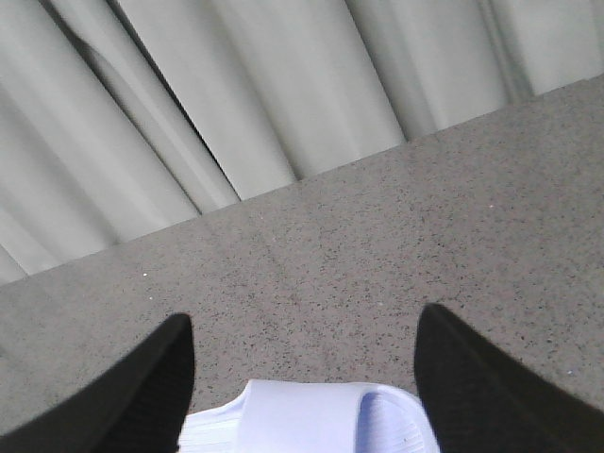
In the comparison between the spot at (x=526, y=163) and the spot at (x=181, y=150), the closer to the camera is the spot at (x=526, y=163).
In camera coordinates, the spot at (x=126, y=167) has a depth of 69.7 cm.
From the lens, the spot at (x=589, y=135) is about 47.5 cm away.
